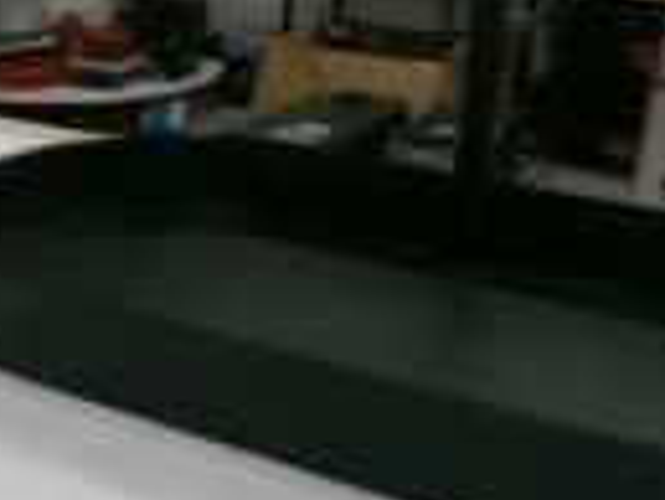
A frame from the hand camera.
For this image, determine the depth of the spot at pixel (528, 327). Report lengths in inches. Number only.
13.9
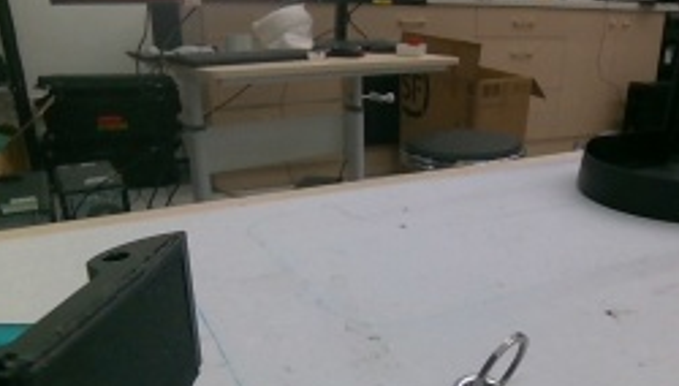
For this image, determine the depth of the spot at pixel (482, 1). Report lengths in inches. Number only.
108.1
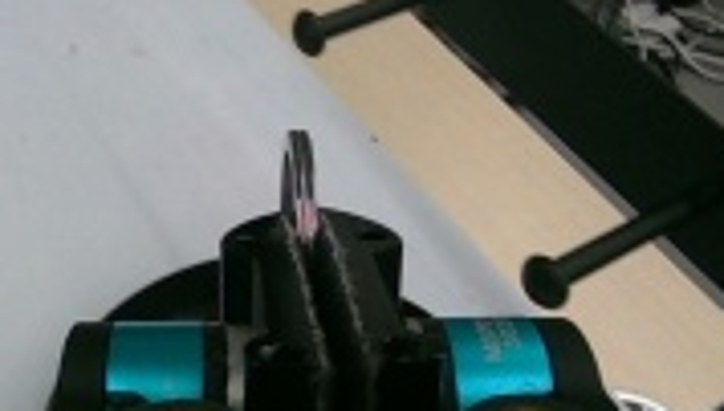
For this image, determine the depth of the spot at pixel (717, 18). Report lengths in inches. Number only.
63.8
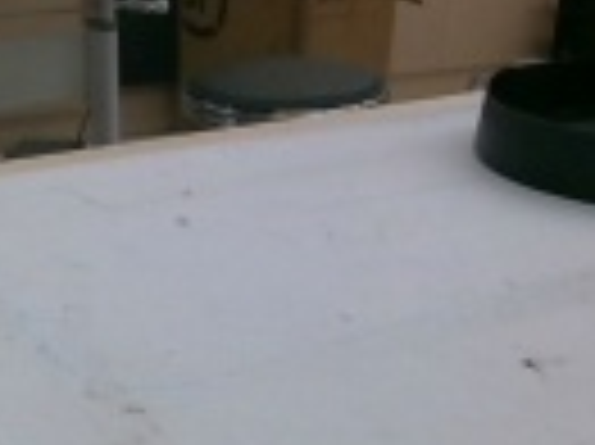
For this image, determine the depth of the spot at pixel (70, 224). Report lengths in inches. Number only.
15.2
